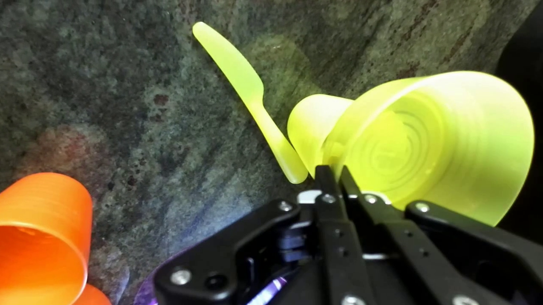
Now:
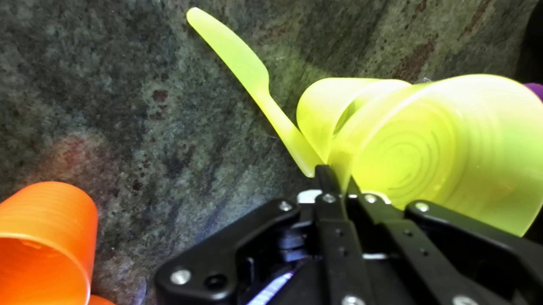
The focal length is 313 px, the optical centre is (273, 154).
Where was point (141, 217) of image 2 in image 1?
[133, 211]
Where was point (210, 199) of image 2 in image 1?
[199, 198]
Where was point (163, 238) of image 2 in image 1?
[152, 232]
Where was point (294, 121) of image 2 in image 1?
[284, 131]
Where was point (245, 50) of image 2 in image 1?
[244, 64]
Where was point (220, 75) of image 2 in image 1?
[219, 84]
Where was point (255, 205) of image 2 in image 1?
[242, 206]
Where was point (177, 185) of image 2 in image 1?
[169, 183]
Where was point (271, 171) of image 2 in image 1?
[258, 175]
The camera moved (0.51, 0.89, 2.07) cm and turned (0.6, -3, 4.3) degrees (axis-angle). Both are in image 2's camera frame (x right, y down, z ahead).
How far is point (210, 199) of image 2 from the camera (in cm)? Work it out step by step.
In image 1: (199, 198)
Lens distortion: small
Without the rotation = (199, 198) rotated by (-0.6, 3, -4.3) degrees = (220, 206)
Shift in x = 220 - 210 = 10 px
Pixels from centre = 220 - 273 = -53 px
Depth = (focal length · move right - pixels from centre · move ahead) / shift = (313 · 0.51 - (-53) · 2.07) / 10 = (159.63 - (-109.71)) / 10 = 269.34 / 10 = 26.9 cm
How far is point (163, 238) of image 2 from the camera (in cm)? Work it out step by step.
In image 1: (152, 232)
Lens distortion: small
Without the rotation = (152, 232) rotated by (-0.6, 3, -4.3) degrees = (176, 242)
Shift in x = 176 - 163 = 13 px
Pixels from centre = 176 - 273 = -97 px
Depth = (focal length · move right - pixels from centre · move ahead) / shift = (313 · 0.51 - (-97) · 2.07) / 13 = (159.63 - (-200.79)) / 13 = 360.42 / 13 = 27.7 cm
